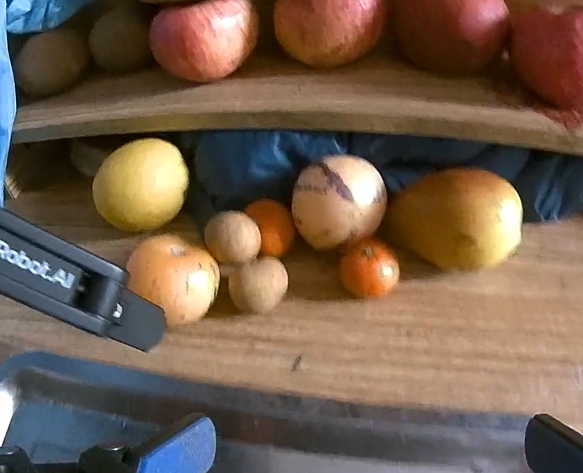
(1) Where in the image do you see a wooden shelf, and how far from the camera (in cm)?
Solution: (429, 112), 23.2 cm
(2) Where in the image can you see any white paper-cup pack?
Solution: white paper-cup pack not visible
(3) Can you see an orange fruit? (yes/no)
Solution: yes
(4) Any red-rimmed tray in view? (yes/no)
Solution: no
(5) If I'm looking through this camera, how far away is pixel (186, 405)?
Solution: 19.4 cm
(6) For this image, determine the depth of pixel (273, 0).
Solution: 26.7 cm
